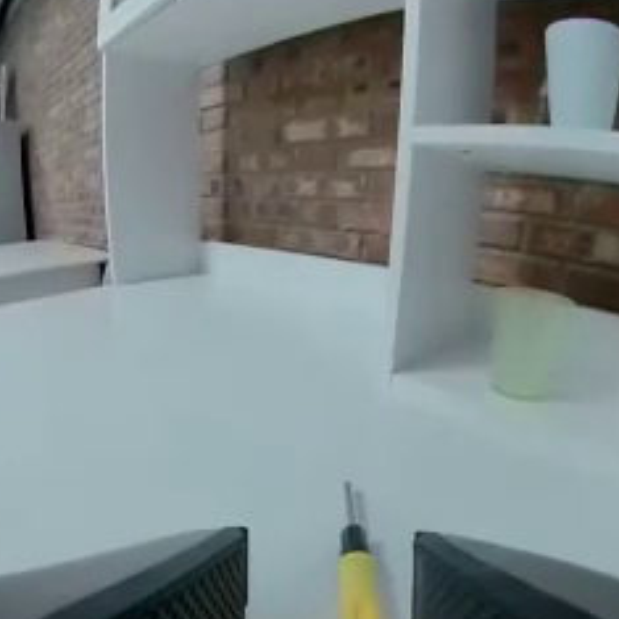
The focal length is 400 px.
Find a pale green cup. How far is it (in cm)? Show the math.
Position in the image: (533, 341)
Edges: (493, 341), (570, 346)
Span in pixels = sqrt((570 - 493)^2 + (346 - 341)^2) = 77 px
Actual span ≈ 7.5 cm
Depth = focal length * actual span / span in pixels = 400 * 7.5 / 77 = 39.0 cm
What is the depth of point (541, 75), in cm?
50.3
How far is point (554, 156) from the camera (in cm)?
31.7
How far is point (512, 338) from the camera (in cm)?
37.0
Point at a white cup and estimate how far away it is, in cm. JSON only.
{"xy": [580, 72], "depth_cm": 29.8}
